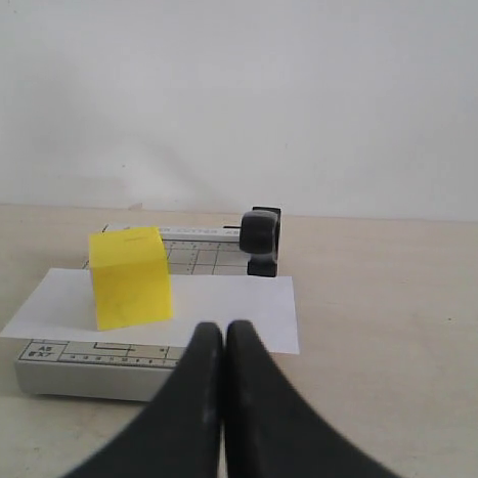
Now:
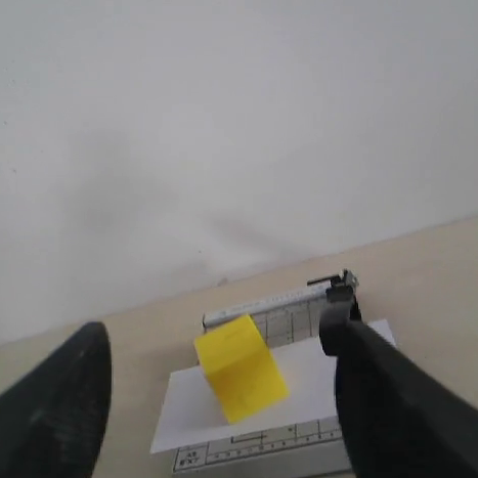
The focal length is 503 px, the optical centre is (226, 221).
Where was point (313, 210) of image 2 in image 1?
[254, 162]
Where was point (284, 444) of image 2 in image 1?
[150, 362]
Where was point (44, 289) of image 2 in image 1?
out of view
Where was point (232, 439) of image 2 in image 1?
[96, 345]
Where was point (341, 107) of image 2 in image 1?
[317, 64]
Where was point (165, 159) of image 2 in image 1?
[119, 51]
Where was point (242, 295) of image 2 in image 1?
[152, 225]
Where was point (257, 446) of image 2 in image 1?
[120, 357]
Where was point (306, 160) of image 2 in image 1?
[265, 107]
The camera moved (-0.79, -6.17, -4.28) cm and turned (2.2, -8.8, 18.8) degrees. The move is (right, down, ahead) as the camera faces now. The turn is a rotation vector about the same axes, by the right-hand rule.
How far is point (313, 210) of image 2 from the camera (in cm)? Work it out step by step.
In image 1: (254, 162)
Lens distortion: small
Corrected for the turn = (254, 162) rotated by (-2.2, 8.8, -18.8) degrees = (313, 162)
Shift in y = 162 - 210 = -48 px
Pixels from centre = 162 - 221 = -59 px
Depth = (focal length * move down - pixels from centre * move ahead) / shift = (503 * (-6.17) - (-59) * (-4.28)) / (-48) = (-3103.51 - 252.52) / (-48) = -3356.03 / (-48) = 69.9 cm
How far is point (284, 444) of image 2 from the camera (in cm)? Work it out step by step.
In image 1: (150, 362)
Lens distortion: small
Corrected for the turn = (150, 362) rotated by (-2.2, 8.8, -18.8) degrees = (279, 387)
Shift in y = 387 - 444 = -57 px
Pixels from centre = 387 - 221 = 166 px
Depth = (focal length * move down - pixels from centre * move ahead) / shift = (503 * (-6.17) - 166 * (-4.28)) / (-57) = (-3103.51 - (-710.48)) / (-57) = -2393.03 / (-57) = 42.0 cm
